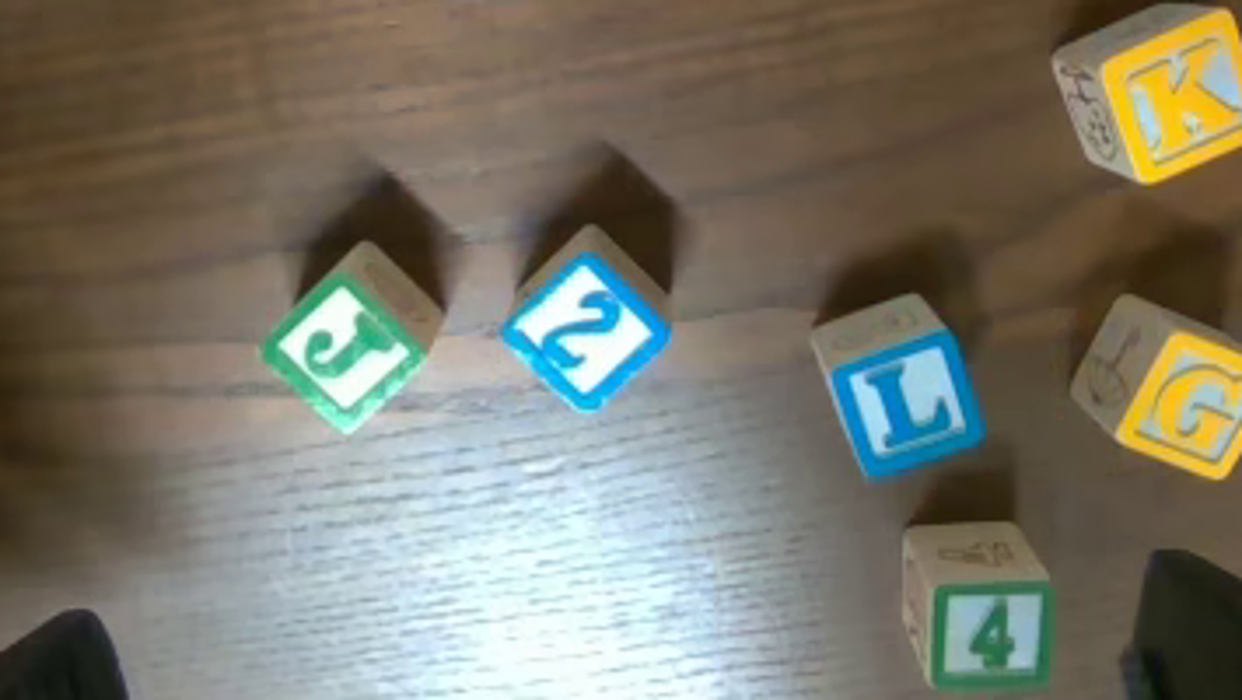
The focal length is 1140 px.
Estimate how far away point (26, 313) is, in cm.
30.0
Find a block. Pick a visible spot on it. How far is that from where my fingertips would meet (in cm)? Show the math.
Where the fingertips would meet: pixel (588, 677), depth: about 9.5 cm
Block: pixel (1180, 393), depth: about 26.4 cm
Forward = object depth - fingertip depth = 26.4 - 9.5 = 16.9 cm
Right of the fingertips: about 13.8 cm
Down from the fingertips: about -0.4 cm
Distance = sqrt(forward^2 + right^2 + down^2) = sqrt(16.9^2 + 13.8^2 + (-0.4)^2) = 21.8 cm
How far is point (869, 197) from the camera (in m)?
0.286
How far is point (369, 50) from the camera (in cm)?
28.0
